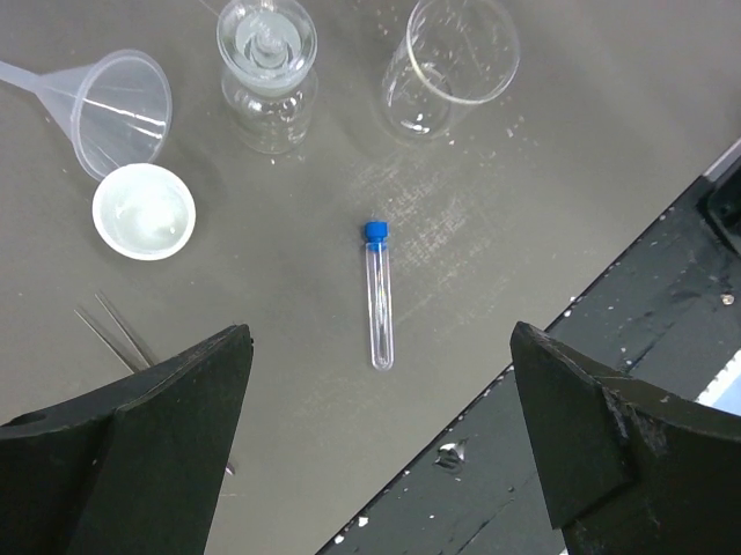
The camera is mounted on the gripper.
Input: To place a caption next to the funnel seen at (111, 104) inside the gap between the funnel seen at (111, 104) and the gripper, should it sit to the right or left of the funnel seen at (111, 104)?
Output: Right.
Input: If you stood in front of the camera looking at it, would the small white dish seen at (142, 202) be on your left?
Output: No.
Input: Panning which way, right or left, would be a mistake if you want the small white dish seen at (142, 202) centred in the shot?
Output: Right.
Input: Shifting the funnel seen at (111, 104) which way, right or left in the camera view, would widen the horizontal gap between it and the test tube seen at (376, 230)?
Output: Left.
